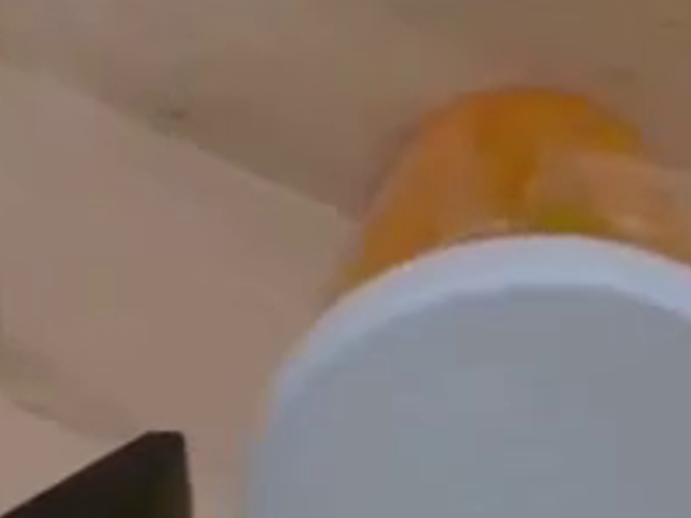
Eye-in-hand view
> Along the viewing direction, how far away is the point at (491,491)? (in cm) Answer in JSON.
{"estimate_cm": 7.8}
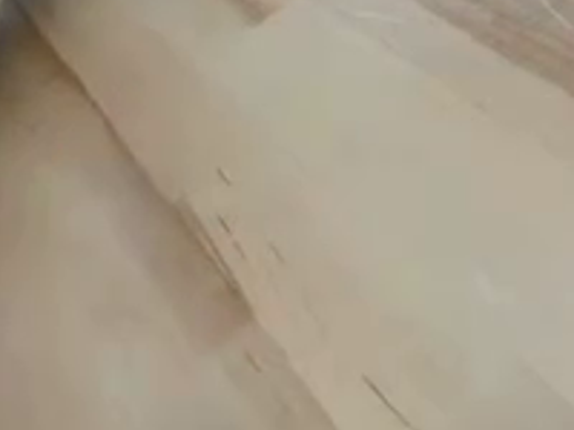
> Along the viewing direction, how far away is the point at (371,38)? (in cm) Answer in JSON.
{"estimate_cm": 36.3}
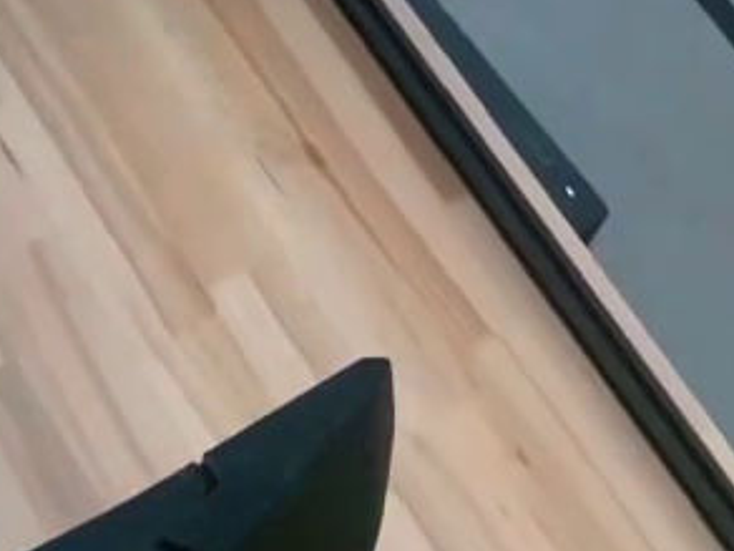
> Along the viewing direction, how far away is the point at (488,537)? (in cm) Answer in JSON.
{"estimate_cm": 42.7}
